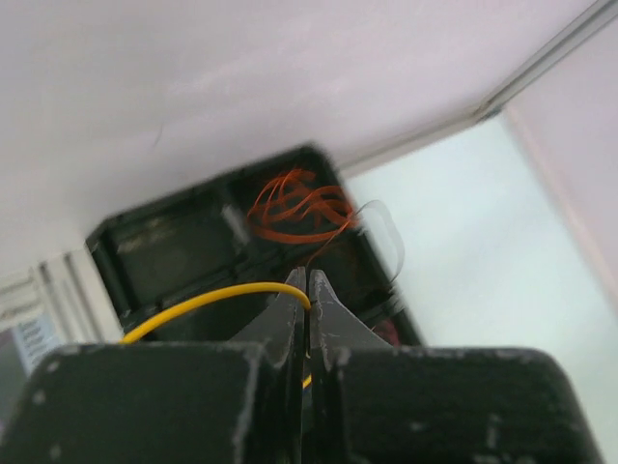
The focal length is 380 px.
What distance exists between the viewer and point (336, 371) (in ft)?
0.13

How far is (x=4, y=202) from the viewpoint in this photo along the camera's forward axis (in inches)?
12.32

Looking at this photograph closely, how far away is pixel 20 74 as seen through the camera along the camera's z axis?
206 millimetres

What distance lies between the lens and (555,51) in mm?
596

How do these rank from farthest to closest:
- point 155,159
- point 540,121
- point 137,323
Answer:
1. point 540,121
2. point 137,323
3. point 155,159

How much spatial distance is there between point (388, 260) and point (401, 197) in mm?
109

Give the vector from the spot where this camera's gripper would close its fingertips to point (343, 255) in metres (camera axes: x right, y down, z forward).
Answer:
(0.048, 0.013, 0.418)

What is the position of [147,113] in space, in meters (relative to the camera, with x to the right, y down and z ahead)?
(-0.128, -0.094, 0.291)

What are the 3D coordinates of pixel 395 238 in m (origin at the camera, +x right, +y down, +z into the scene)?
(0.131, 0.005, 0.596)

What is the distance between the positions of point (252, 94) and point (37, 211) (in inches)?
9.04

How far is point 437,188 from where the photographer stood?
63.7cm

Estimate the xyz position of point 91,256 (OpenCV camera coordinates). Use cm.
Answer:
(-27.0, 2.6, 45.8)

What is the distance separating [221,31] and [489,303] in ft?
1.83

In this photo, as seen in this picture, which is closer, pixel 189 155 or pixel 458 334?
pixel 189 155

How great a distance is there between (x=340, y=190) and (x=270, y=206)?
0.10m

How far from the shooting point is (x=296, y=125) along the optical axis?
0.44 meters

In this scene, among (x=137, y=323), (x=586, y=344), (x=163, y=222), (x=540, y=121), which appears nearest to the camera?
(x=137, y=323)

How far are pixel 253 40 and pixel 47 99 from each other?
0.14 metres

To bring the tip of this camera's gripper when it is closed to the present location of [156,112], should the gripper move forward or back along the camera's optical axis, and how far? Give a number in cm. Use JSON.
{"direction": "forward", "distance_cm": 14.6}

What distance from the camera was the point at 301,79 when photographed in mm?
350

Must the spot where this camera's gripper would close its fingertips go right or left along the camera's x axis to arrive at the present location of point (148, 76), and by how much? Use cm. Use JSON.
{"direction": "left", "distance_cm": 10.9}

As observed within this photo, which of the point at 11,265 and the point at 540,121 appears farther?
the point at 540,121

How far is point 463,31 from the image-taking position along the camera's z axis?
1.346 feet

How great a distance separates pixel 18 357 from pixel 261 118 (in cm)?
40.1

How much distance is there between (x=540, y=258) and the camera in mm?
652

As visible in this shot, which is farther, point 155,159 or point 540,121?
point 540,121

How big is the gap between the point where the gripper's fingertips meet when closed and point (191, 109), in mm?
228
